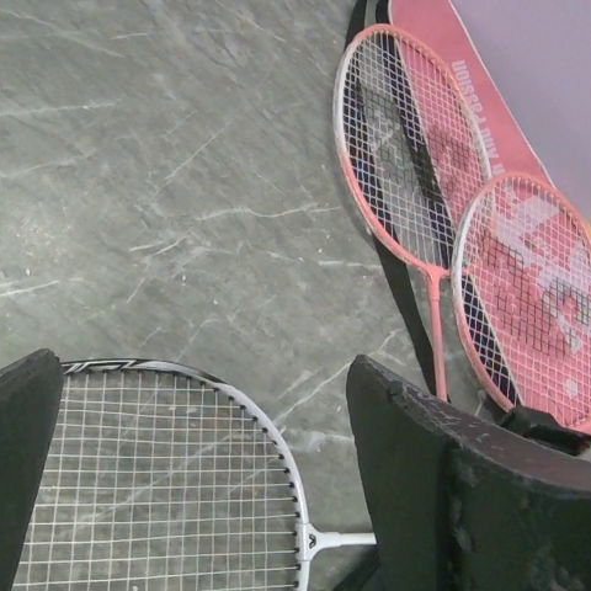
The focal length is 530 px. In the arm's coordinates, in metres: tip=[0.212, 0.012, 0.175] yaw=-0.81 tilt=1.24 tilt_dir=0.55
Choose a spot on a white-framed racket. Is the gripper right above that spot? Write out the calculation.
White-framed racket: at (172, 507)
Spot straight below the gripper: (48, 406)
Error right in the image: about 0.075 m
Error up in the image: about -0.053 m
Image right, in the arm's axes = (cos(yaw), sin(yaw)) = (cos(-0.81), sin(-0.81)) = (0.689, -0.724)
Image up, in the arm's axes = (-sin(yaw), cos(yaw)) = (0.724, 0.689)
Move = error right * image right + error up * image up = 0.075 * (0.689, -0.724) + (-0.053) * (0.724, 0.689) = (0.013, -0.091) m
Goal = tip + move = (0.212, 0.012) + (0.013, -0.091) = (0.225, -0.079) m
Length of the move = sqrt(0.013^2 + (-0.091)^2) = 0.092 m
Lined up (within 0.02 m)? 0.092 >= 0.02, so no
